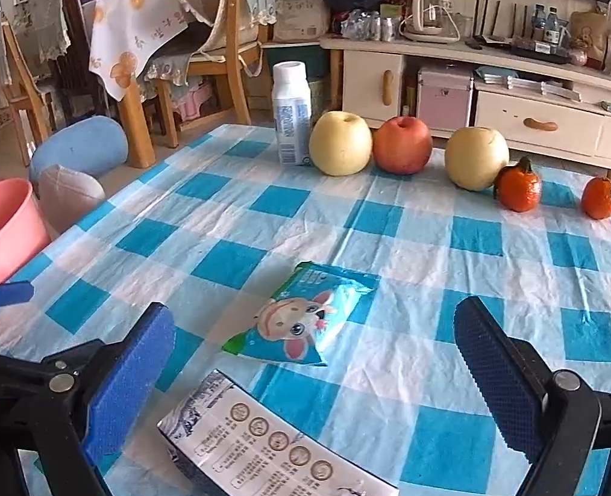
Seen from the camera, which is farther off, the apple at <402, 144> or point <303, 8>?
point <303, 8>
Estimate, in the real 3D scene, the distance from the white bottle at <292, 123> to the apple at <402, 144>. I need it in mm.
about 140 mm
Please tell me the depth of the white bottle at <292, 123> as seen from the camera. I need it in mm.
about 446 mm
